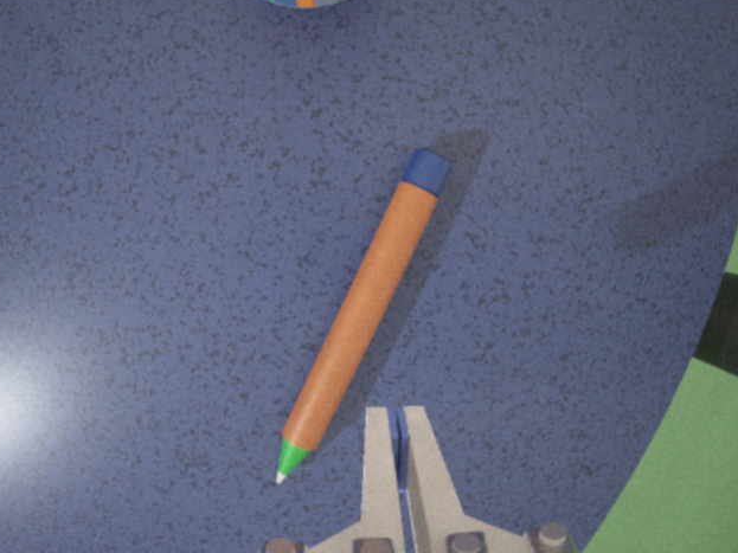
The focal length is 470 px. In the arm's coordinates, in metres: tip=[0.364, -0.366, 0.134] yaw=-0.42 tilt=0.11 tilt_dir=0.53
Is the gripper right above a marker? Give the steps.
Marker: pixel (364, 306)
Going straight down, the gripper lands at: (369, 355)
Gap right in the image ≈ -0.003 m
Gap up in the image ≈ 0.024 m
Image right, in the arm's axes = (cos(yaw), sin(yaw)) = (cos(-0.42), sin(-0.42)) = (0.913, -0.408)
Image up, in the arm's axes = (-sin(yaw), cos(yaw)) = (0.408, 0.913)
Move = gap right * image right + gap up * image up = -0.003 * (0.913, -0.408) + 0.024 * (0.408, 0.913) = (0.007, 0.023) m
New position = tip + move = (0.364, -0.366) + (0.007, 0.023) = (0.371, -0.343) m
Distance to move = sqrt(0.007^2 + 0.023^2) = 0.024 m
Lined up (within 0.02 m)? 0.024 >= 0.02, so no
